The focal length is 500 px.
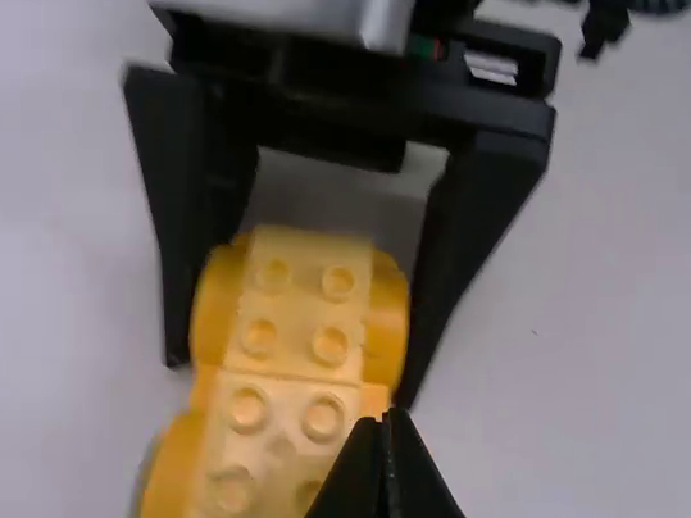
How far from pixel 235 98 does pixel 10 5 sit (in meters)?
0.173

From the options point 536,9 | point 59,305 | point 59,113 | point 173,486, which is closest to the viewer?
point 173,486

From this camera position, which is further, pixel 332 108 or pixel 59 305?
pixel 59 305

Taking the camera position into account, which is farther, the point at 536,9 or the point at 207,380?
the point at 536,9

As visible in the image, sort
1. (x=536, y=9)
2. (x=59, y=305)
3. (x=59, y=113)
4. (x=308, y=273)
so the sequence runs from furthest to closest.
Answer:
(x=536, y=9), (x=59, y=113), (x=59, y=305), (x=308, y=273)

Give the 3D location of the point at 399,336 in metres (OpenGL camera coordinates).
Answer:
(0.013, -0.019, -0.123)

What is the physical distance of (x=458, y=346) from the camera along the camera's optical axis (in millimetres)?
167

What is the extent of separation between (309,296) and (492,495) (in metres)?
0.083

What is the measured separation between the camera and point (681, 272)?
191mm

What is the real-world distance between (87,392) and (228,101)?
0.308 feet

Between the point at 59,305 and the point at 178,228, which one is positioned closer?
the point at 178,228

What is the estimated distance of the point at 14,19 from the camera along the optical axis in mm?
223

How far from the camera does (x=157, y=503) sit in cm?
10.3

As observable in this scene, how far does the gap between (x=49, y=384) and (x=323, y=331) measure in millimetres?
89

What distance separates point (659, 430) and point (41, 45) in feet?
0.921

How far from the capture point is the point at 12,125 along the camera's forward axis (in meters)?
0.195

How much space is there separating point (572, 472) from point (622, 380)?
0.039 meters

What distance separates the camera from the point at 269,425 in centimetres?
11.0

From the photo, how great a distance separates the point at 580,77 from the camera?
245mm

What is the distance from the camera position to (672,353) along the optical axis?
6.82 inches

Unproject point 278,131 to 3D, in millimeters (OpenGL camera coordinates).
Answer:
(-20, 39, -154)

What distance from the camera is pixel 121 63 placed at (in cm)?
21.6

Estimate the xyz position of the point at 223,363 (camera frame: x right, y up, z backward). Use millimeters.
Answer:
(-28, -24, -117)
